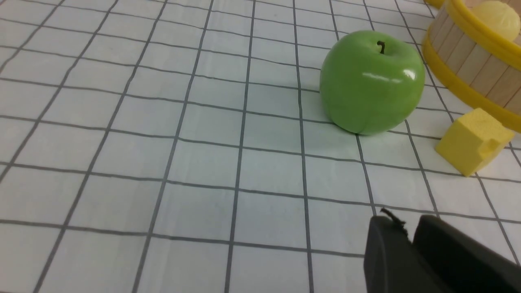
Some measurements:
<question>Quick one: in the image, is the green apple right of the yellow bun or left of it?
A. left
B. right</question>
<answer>A</answer>
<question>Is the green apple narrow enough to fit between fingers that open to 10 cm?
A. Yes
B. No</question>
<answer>A</answer>
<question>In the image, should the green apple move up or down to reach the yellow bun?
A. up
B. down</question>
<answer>A</answer>
